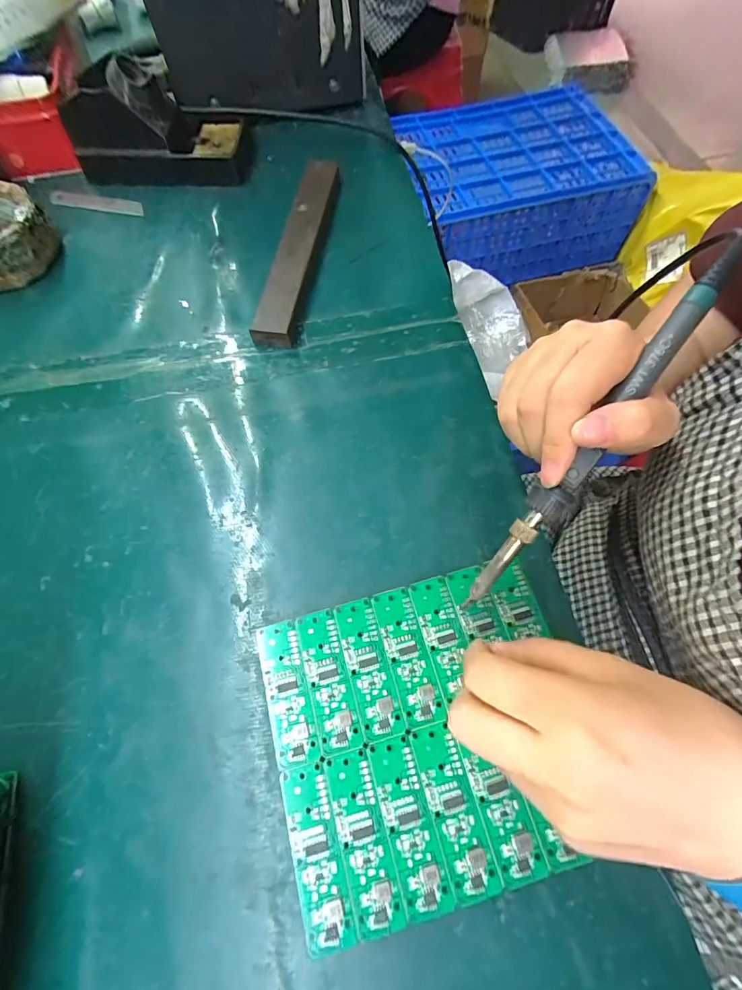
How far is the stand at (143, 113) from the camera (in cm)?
40.5
